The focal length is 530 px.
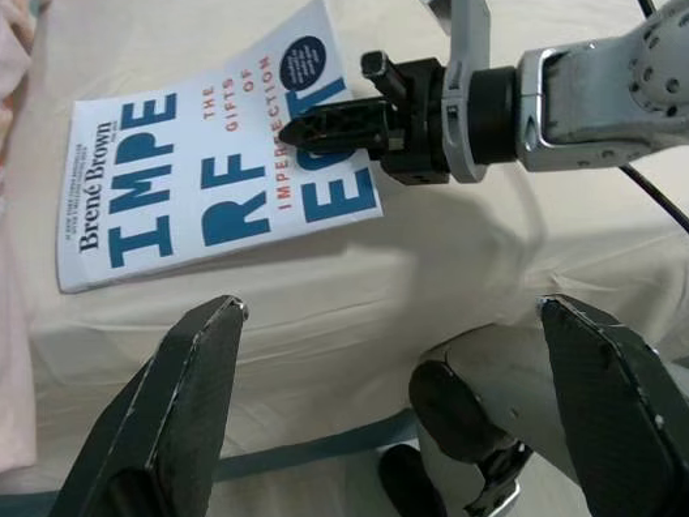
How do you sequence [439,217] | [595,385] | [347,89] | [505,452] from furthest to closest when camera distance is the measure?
[505,452] → [439,217] → [347,89] → [595,385]

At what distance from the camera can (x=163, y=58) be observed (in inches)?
18.17

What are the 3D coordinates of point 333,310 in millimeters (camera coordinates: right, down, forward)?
(-7, 33, 343)

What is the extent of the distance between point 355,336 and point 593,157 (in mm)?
185

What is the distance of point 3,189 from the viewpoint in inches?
13.72

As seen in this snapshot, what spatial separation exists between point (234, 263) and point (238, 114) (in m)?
0.098

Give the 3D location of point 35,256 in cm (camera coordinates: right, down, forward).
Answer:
(-19.1, -0.1, 32.8)

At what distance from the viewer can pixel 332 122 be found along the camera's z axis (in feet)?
0.965

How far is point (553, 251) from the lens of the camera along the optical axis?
372 mm

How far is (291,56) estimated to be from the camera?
33.9cm

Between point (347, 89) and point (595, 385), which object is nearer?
point (595, 385)

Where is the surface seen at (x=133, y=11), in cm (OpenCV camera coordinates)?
(-20.2, -23.8, 50.6)

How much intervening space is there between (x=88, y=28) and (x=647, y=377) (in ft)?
1.771

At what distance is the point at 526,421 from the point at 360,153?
0.678 feet

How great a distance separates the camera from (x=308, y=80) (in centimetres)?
32.7

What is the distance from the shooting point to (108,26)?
1.588 feet

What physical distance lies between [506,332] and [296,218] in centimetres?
18.5

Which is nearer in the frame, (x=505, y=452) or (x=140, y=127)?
(x=140, y=127)

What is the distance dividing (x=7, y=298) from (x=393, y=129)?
0.777ft

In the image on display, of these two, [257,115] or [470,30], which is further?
[257,115]

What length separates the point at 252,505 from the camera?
668 millimetres

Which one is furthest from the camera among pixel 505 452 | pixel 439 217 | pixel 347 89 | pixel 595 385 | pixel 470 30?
pixel 505 452

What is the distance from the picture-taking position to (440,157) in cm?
27.4
